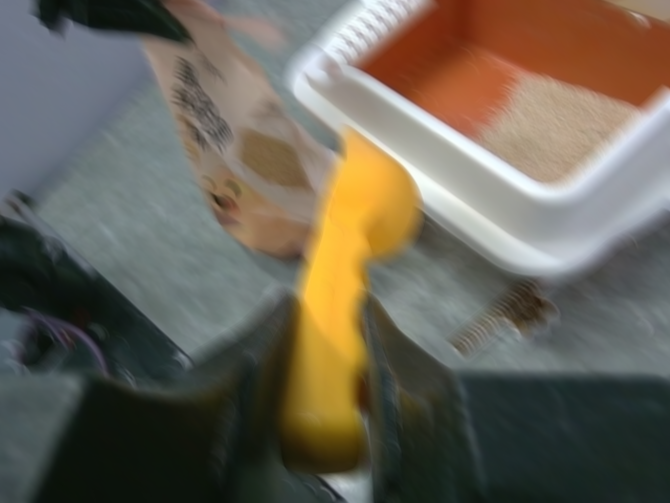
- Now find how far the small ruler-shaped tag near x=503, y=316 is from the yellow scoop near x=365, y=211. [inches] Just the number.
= 10.6
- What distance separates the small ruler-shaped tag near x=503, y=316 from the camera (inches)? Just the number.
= 15.5
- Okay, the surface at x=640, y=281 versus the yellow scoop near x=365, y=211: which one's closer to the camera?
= yellow scoop near x=365, y=211
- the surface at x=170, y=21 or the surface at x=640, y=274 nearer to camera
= surface at x=170, y=21
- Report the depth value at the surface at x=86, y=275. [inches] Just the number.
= 23.3
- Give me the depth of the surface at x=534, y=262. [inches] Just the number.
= 12.0
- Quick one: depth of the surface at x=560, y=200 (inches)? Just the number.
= 10.4
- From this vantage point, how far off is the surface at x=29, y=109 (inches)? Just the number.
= 26.5
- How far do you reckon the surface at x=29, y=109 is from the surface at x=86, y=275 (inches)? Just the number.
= 12.5
